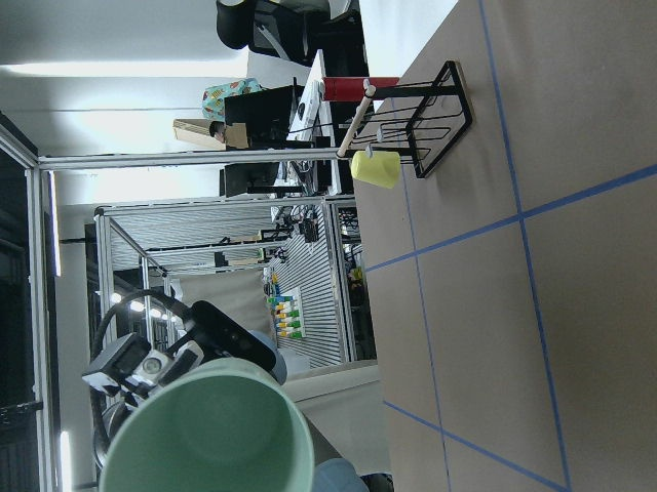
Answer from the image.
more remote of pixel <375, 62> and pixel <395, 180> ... pixel <375, 62>
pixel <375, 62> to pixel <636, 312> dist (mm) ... 1207
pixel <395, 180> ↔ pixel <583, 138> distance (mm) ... 408
